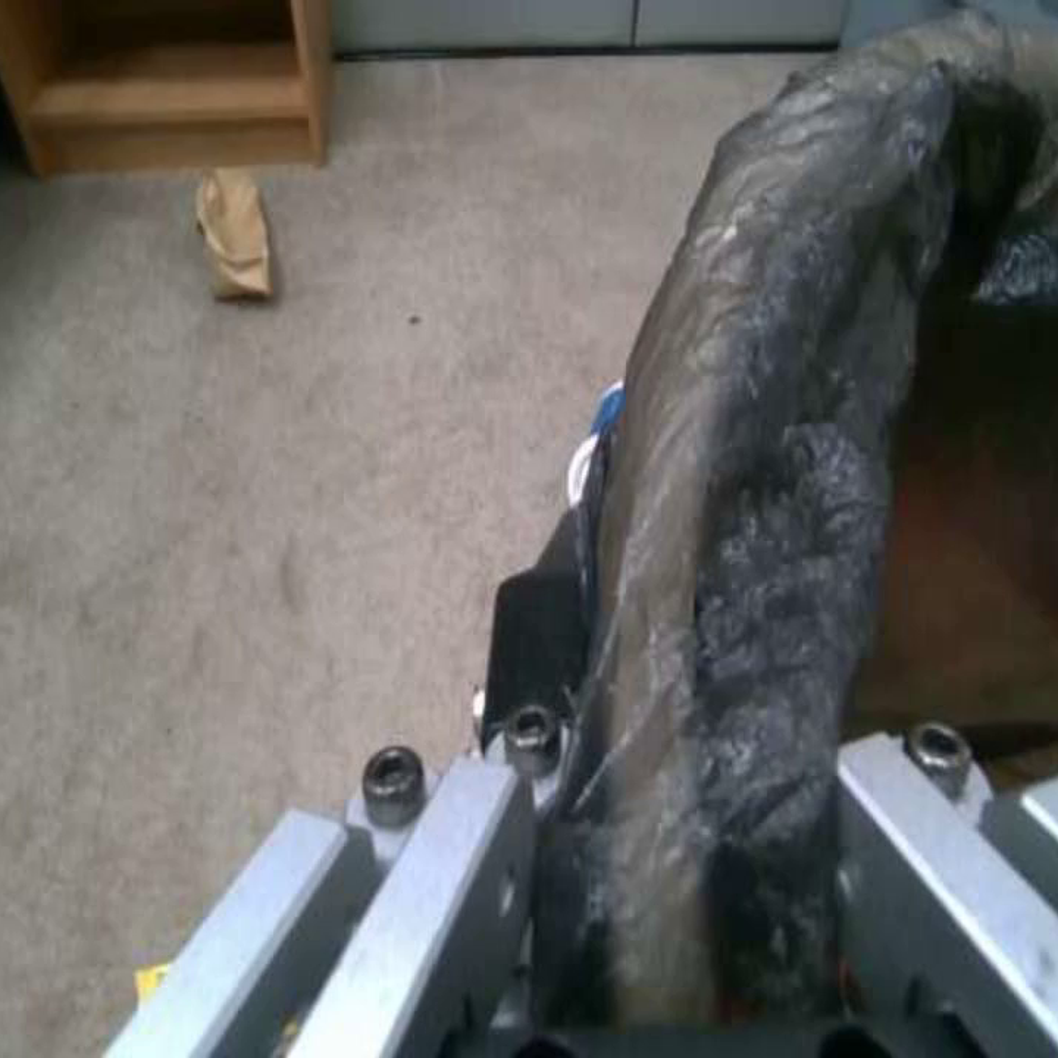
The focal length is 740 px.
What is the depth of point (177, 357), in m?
0.879
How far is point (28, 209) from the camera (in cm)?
102.1
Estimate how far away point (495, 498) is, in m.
0.784
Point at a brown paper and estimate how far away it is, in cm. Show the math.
Pixel: (229, 200)
Opposite edges: (206, 241), (266, 228)
Size in pixels = √((266 - 206)² + (241 - 228)²) = 61 px
True size ≈ 7.6 cm
Depth = focal length × true size / size in pixels = 740 × 7.6 / 61 = 92.2 cm
